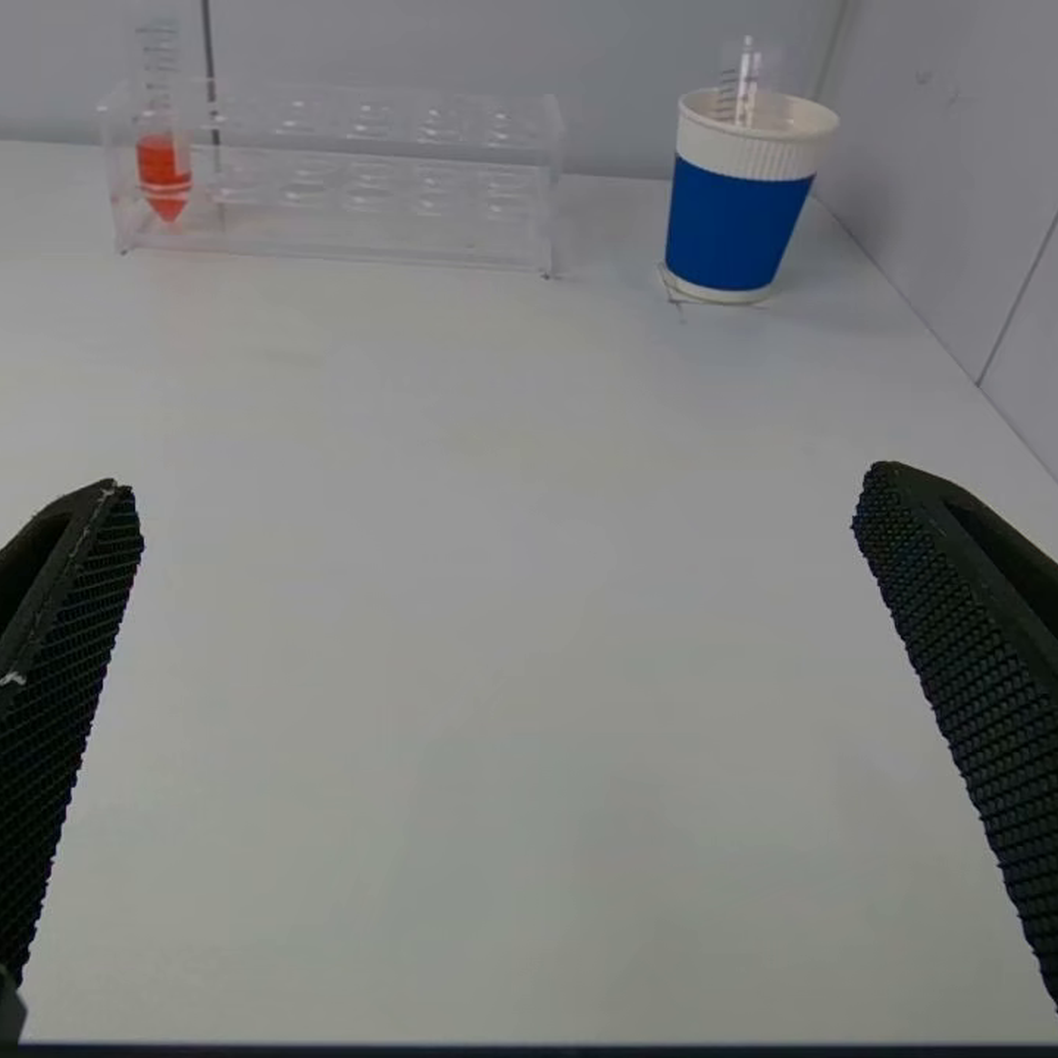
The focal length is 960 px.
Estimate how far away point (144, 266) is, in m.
0.499
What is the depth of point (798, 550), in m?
0.344
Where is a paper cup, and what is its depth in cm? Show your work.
Position in the image: (747, 166)
Opposite edges: (740, 303), (757, 127)
Span in the image = sqrt((757 - 740)^2 + (303 - 127)^2) = 177 px
Actual span: about 8.9 cm
Distance from the camera = focal length * actual span / span in the image = 960 * 8.9 / 177 = 48.3 cm
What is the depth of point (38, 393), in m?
0.398
